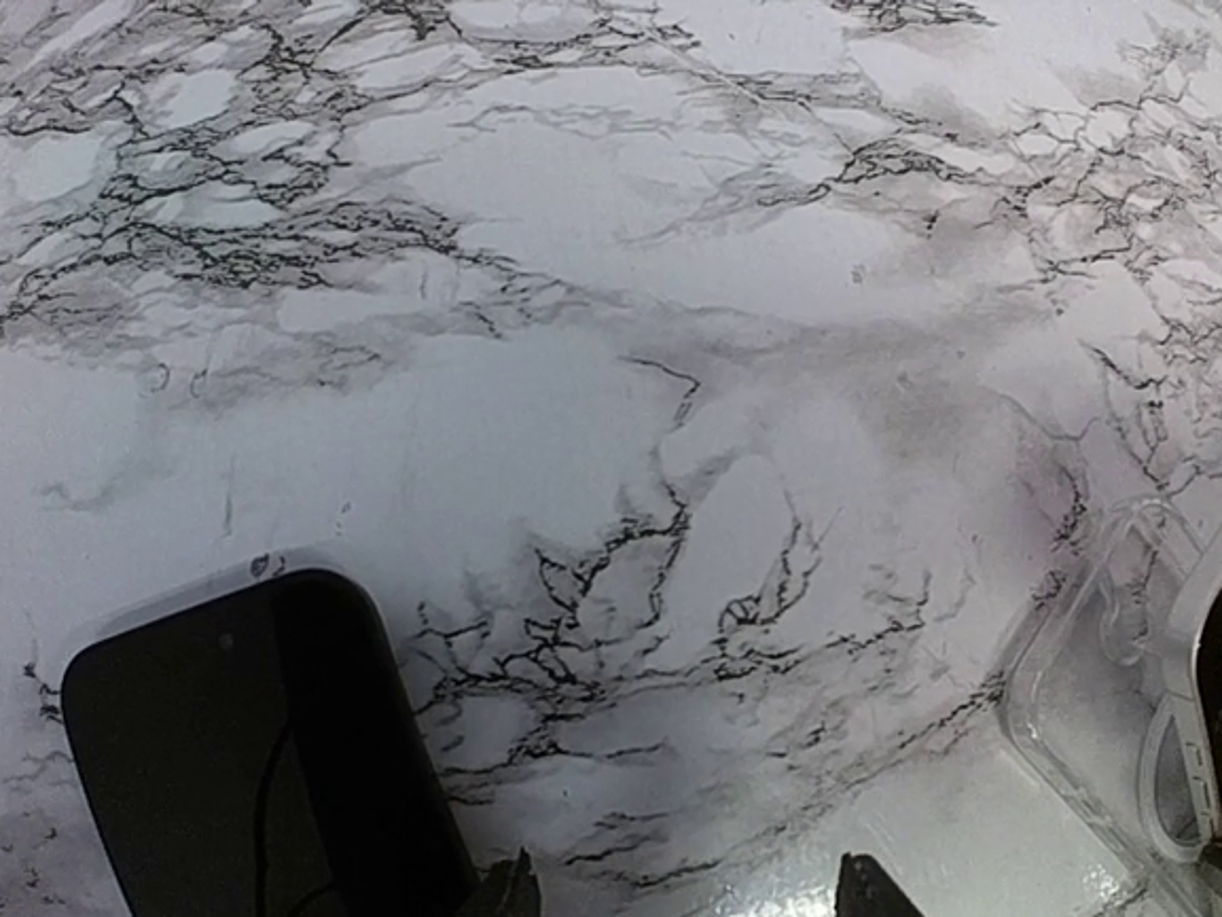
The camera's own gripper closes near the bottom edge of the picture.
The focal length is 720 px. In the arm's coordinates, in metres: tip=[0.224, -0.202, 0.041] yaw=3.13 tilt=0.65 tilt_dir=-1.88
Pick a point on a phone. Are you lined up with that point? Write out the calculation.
Phone: pixel (289, 852)
Spot straight below the gripper: (647, 837)
Error right in the picture ~ -0.067 m
Error up in the picture ~ -0.002 m
Picture right, in the arm's axes = (cos(yaw), sin(yaw)) = (cos(3.13), sin(3.13)) = (-1.000, 0.012)
Picture up, in the arm's axes = (-sin(yaw), cos(yaw)) = (-0.012, -1.000)
Move = error right * picture right + error up * picture up = -0.067 * (-1.000, 0.012) + (-0.002) * (-0.012, -1.000) = (0.067, 0.001) m
Goal = tip + move = (0.224, -0.202) + (0.067, 0.001) = (0.291, -0.201) m
Length of the move = sqrt(0.067**2 + 0.001**2) = 0.067 m
Lined up (within 0.02 m)? 0.067 >= 0.02, so no
